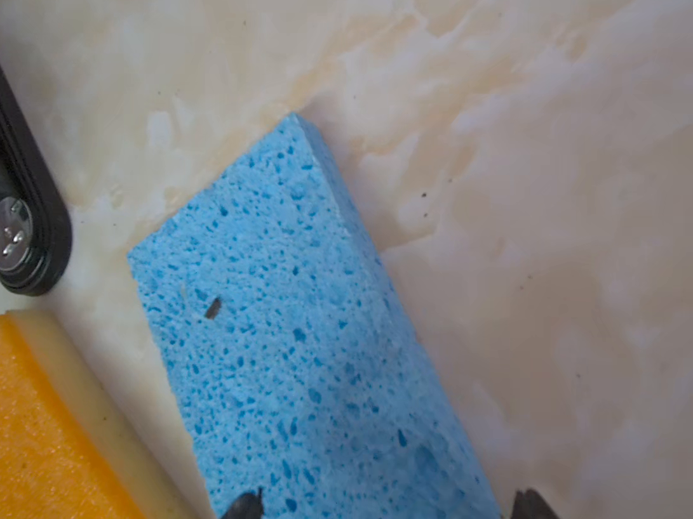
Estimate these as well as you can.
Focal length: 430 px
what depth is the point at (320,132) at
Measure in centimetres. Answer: 13.5 centimetres
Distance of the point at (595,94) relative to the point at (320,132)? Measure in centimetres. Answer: 7.8 centimetres
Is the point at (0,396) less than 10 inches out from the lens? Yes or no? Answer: Yes
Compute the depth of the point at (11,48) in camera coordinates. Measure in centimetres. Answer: 21.6 centimetres
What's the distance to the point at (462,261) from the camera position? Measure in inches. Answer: 4.6 inches
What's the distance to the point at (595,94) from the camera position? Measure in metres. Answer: 0.104 metres
